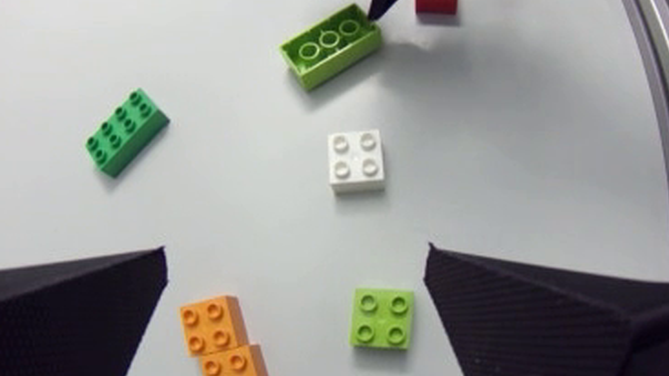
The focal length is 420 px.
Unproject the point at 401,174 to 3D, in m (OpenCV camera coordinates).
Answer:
(0.041, -0.008, 0.251)

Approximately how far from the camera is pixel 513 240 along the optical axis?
0.747 ft

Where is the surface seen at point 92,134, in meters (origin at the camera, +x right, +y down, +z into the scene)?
(-0.200, -0.042, 0.298)

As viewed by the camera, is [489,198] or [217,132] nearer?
[489,198]

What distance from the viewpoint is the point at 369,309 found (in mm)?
208

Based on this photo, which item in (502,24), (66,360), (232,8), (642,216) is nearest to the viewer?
(66,360)

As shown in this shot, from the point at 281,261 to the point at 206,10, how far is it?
0.731 ft

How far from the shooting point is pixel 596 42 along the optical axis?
255 mm

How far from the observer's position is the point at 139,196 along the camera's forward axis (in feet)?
0.90

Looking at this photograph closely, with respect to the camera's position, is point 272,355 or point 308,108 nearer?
point 272,355

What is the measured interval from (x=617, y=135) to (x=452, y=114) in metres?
0.12

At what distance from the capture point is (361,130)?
263 millimetres

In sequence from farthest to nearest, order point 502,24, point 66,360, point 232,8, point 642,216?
point 232,8
point 502,24
point 642,216
point 66,360

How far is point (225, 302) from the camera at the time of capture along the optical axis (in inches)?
8.82

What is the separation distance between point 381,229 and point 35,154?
30.8 centimetres

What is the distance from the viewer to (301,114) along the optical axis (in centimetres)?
27.3

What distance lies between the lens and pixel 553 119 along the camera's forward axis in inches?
9.63

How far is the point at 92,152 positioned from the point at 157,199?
0.217 feet

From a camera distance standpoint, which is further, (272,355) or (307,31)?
(307,31)

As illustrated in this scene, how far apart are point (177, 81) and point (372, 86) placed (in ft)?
0.50

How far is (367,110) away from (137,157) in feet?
0.56

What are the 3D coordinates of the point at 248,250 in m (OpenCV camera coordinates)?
(-0.052, 0.039, 0.250)

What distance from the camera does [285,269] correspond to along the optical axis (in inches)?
9.58
